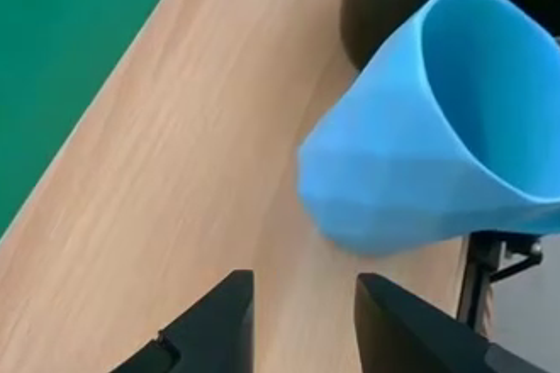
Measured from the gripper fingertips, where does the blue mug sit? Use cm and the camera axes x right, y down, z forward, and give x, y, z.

(5.2, -3.4, 6.7)

